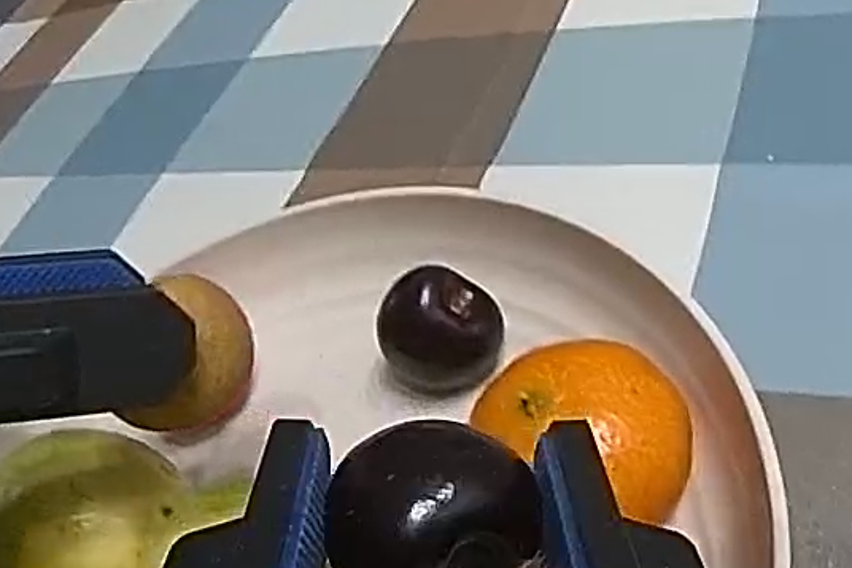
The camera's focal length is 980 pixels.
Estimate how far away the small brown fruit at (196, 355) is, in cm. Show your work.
Actual size ≈ 2.8 cm
Endpoints: (178, 433), (214, 283)
Size in pixels = √((214 - 178)² + (433 - 283)²) = 154 px
Distance from the camera = focal length · actual size / size in pixels = 980 · 2.8 / 154 = 17.8 cm
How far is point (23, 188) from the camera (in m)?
0.38
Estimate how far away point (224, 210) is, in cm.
30.7
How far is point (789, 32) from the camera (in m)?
0.26
